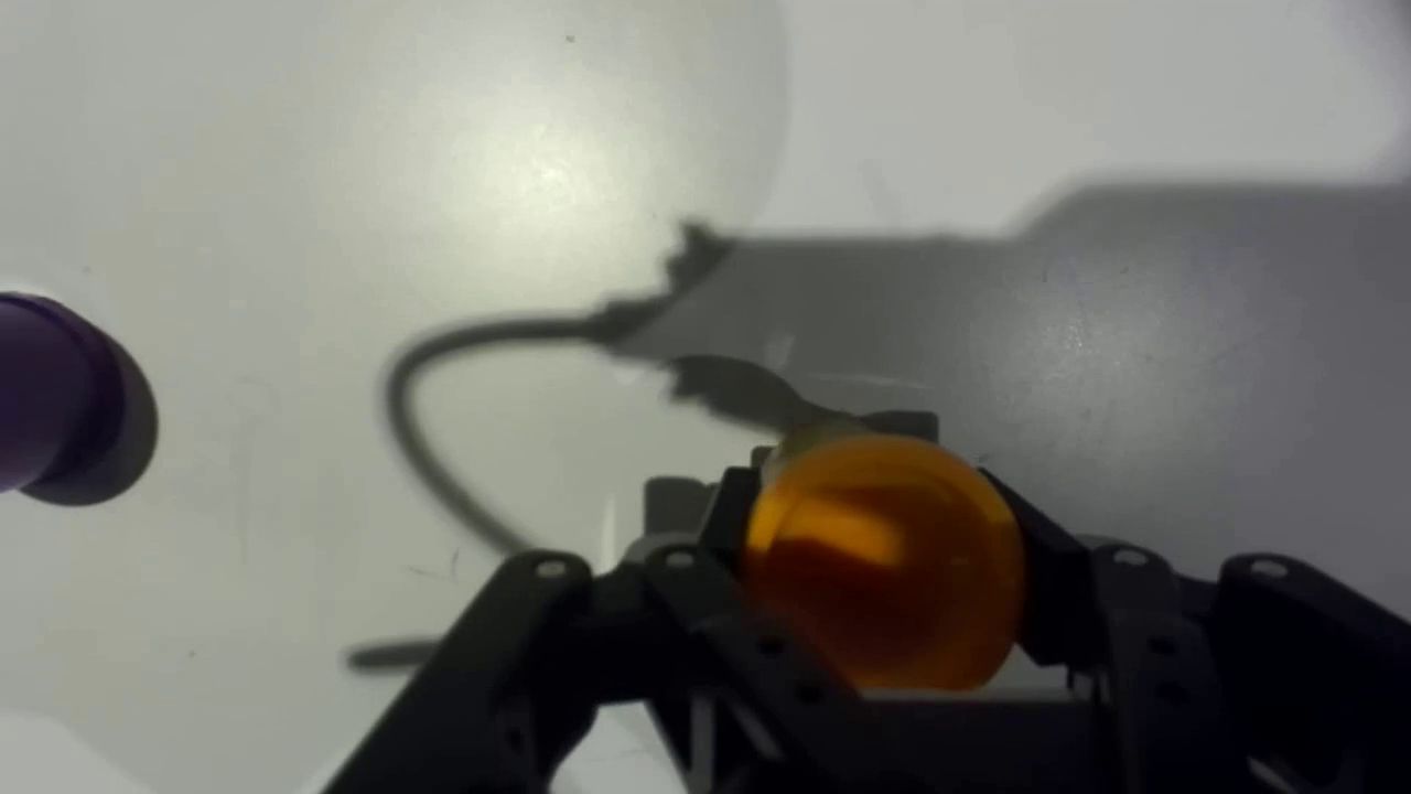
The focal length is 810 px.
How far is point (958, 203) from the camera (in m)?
0.185
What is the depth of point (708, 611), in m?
0.106
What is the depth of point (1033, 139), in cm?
18.2
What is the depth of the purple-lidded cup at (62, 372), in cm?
19.2
